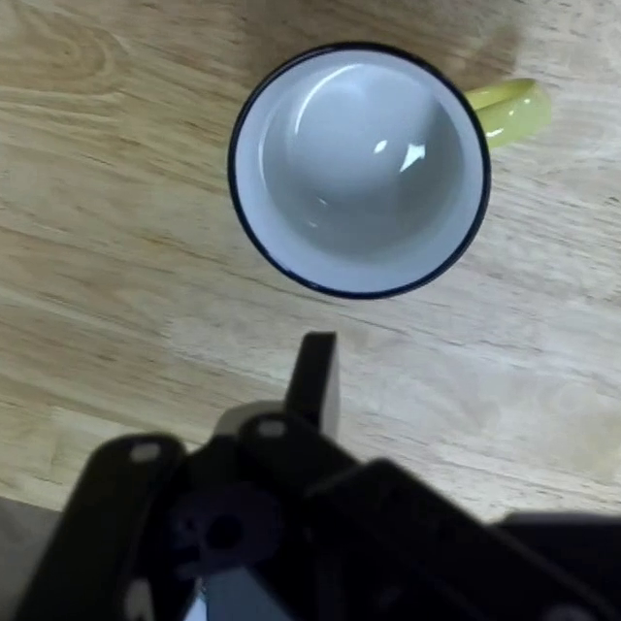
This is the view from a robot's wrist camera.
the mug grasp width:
9 cm.
